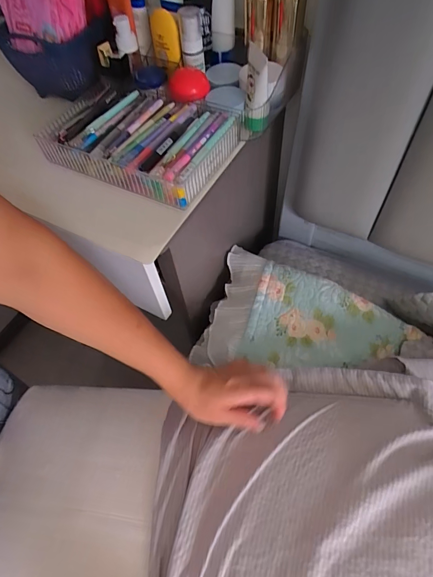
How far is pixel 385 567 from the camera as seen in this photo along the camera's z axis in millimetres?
363

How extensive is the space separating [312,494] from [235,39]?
689 mm

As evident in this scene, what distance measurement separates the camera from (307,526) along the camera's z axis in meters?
0.39

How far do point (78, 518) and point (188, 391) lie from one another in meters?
0.21

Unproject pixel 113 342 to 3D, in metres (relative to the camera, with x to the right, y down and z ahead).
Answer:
(-0.115, 0.060, 0.401)

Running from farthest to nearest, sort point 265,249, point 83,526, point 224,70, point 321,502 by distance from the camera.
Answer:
1. point 265,249
2. point 224,70
3. point 83,526
4. point 321,502

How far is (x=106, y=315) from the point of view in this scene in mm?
383

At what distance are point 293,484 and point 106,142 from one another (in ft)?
1.65

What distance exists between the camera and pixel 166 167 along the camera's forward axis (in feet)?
1.48

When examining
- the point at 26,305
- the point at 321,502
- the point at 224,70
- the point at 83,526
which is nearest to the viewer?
the point at 26,305

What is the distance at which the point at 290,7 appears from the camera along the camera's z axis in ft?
2.01

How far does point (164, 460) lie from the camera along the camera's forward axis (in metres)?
0.47

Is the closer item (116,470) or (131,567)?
(131,567)

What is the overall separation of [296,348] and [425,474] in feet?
0.81

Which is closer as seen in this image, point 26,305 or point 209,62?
point 26,305

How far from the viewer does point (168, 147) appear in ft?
1.54

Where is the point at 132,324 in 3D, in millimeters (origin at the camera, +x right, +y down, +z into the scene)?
(-94, 40, 402)

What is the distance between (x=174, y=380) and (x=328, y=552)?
245mm

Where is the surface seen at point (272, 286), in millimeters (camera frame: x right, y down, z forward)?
(102, -3, 649)

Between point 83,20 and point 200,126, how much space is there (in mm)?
292

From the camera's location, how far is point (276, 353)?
1.937 feet

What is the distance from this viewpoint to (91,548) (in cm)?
42.9

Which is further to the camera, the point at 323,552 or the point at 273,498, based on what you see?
the point at 273,498
